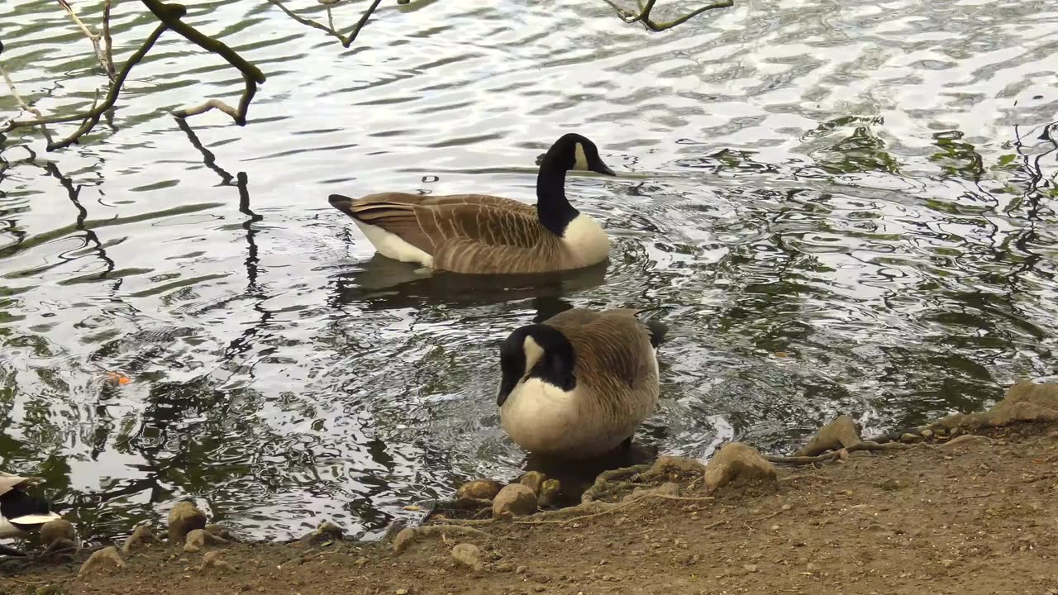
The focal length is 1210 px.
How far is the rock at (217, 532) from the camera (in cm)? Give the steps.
Edges: (205, 526), (234, 540)
Real span: about 16.1 cm
Apparent span = sqrt((234 - 205)^2 + (540 - 526)^2) = 32 px
Distance = focal length * real span / apparent span = 1210 * 16.1 / 32 = 608.8 cm
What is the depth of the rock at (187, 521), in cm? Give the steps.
Edges: (183, 500), (183, 541)
Real span: about 20.1 cm
Apparent span = 541 - 500 = 41 px
Distance = focal length * real span / apparent span = 1210 * 20.1 / 41 = 593.2 cm
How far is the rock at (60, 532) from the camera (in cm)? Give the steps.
Edges: (39, 532), (76, 532)
Real span: about 18.0 cm
Apparent span = 76 - 39 = 37 px
Distance = focal length * real span / apparent span = 1210 * 18.0 / 37 = 588.6 cm
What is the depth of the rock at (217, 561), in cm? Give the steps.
Edges: (199, 568), (234, 568)
Real span: about 15.7 cm
Apparent span = 234 - 199 = 35 px
Distance = focal length * real span / apparent span = 1210 * 15.7 / 35 = 542.8 cm
